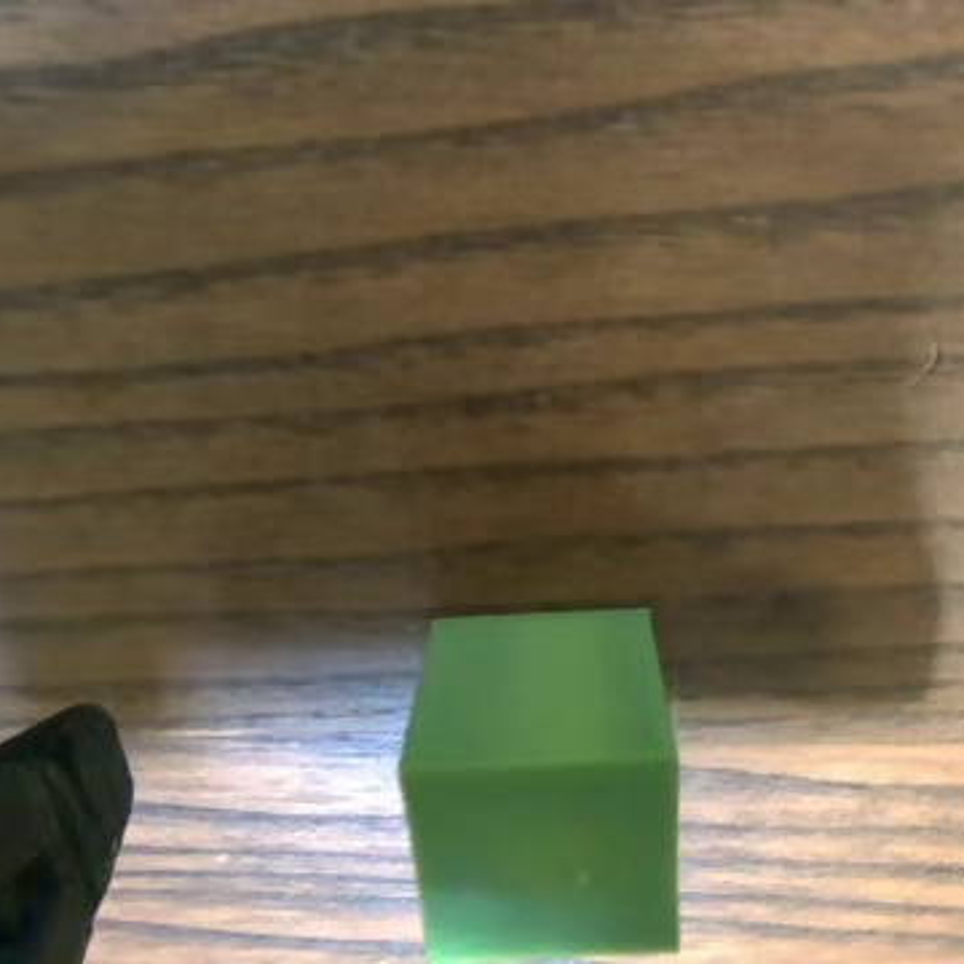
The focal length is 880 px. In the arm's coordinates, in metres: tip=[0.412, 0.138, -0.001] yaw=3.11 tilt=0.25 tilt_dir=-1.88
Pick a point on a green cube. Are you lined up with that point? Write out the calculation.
Green cube: at (539, 777)
Spot straight below the gripper: (556, 750)
Gap right in the image ≈ -0.002 m
Gap up in the image ≈ 0.008 m, after correcting for the viewing angle (in raw pixels, the point is below the landing spot)
Image right, in the arm's axes = (cos(yaw), sin(yaw)) = (cos(3.11), sin(3.11)) = (-1.000, 0.032)
Image up, in the arm's axes = (-sin(yaw), cos(yaw)) = (-0.032, -1.000)
Move = gap right × image right + gap up × image up = -0.002 × (-1.000, 0.032) + 0.008 × (-0.032, -1.000) = (0.002, -0.008) m
Goal = tip + move = (0.412, 0.138) + (0.002, -0.008) = (0.414, 0.130) m
Length of the move = √(0.002² + (-0.008)²) = 0.008 m
Lined up (within 0.02 m)? 0.008 < 0.02, so yes
